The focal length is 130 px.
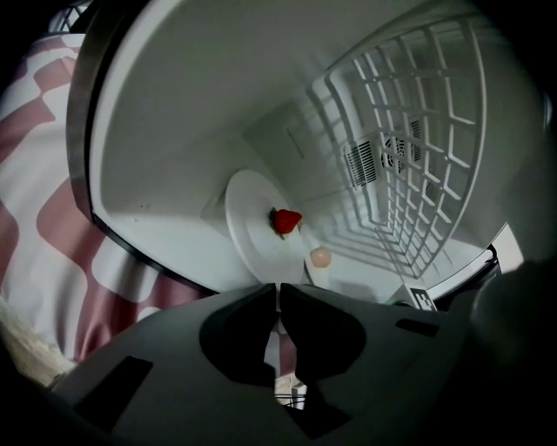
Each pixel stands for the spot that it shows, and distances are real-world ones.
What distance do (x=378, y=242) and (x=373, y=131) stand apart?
241 millimetres

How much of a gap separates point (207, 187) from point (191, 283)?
0.074 meters

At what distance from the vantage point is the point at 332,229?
32.6cm

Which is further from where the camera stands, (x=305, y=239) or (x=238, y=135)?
(x=305, y=239)

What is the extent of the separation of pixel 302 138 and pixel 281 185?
9.4 cm

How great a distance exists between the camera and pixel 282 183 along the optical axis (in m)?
0.244

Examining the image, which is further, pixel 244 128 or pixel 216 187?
pixel 244 128

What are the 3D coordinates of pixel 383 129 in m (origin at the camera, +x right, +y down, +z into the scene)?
(0.145, -0.127, 0.129)

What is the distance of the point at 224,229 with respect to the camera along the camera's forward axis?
102 millimetres

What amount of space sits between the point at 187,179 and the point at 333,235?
346 mm

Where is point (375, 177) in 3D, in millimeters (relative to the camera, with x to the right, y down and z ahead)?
(198, -90, 224)

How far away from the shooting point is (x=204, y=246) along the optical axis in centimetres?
8.2

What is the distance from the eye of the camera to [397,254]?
0.225 meters

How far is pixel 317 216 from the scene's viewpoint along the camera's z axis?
29.8cm

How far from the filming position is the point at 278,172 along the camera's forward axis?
0.229 meters

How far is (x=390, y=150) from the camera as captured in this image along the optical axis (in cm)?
14.1

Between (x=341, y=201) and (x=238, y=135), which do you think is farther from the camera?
(x=341, y=201)
